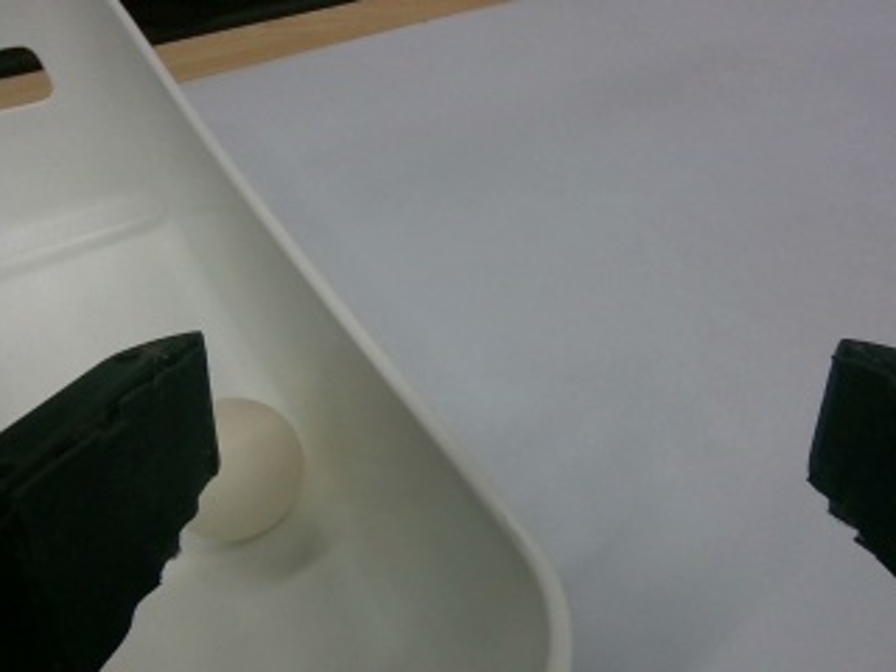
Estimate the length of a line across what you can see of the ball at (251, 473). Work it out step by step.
Real size ≈ 4.2 cm
Edge pixels: (238, 540), (266, 403)
Size in the image = √((266 − 238)² + (540 − 403)²) = 140 px
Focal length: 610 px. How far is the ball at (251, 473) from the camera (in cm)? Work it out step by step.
Depth = focal length × real size / size in the image = 610 × 4.2 / 140 = 18.3 cm
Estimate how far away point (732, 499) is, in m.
0.205
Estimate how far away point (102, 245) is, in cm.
26.2
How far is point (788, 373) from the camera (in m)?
0.242
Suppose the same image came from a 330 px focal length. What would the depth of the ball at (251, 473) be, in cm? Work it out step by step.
Depth = focal length × real size / size in the image = 330 × 4.2 / 140 = 9.9 cm
